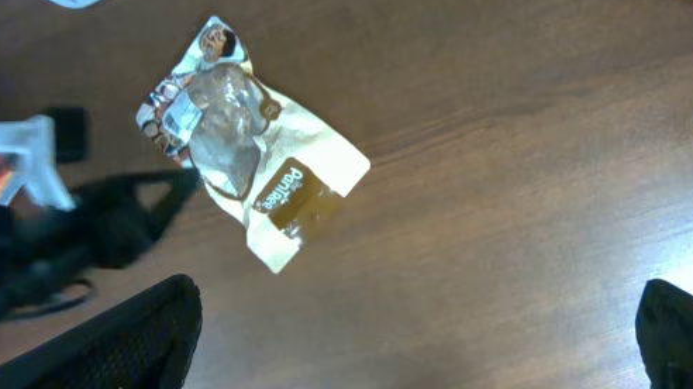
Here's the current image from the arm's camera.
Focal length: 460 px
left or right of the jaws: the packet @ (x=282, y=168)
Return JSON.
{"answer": "left"}
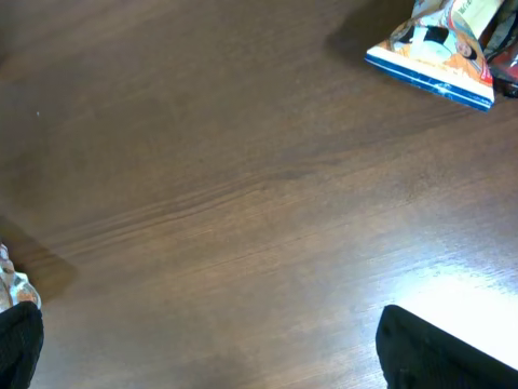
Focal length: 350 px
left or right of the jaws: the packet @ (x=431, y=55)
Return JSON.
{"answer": "right"}
